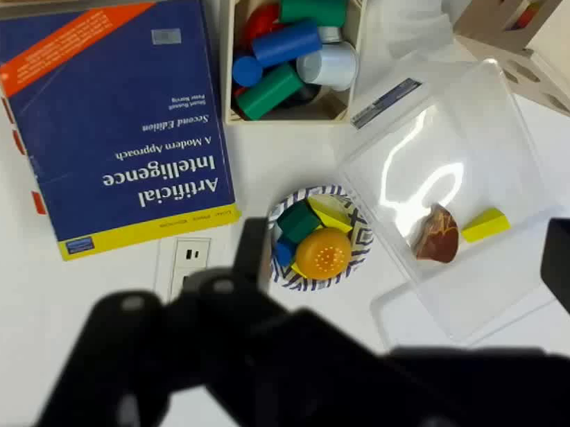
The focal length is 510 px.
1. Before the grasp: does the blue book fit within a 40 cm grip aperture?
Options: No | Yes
Yes
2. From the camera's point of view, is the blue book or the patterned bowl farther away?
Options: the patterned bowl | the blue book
the patterned bowl
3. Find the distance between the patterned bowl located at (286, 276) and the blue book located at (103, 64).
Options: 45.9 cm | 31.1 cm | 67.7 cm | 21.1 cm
31.1 cm
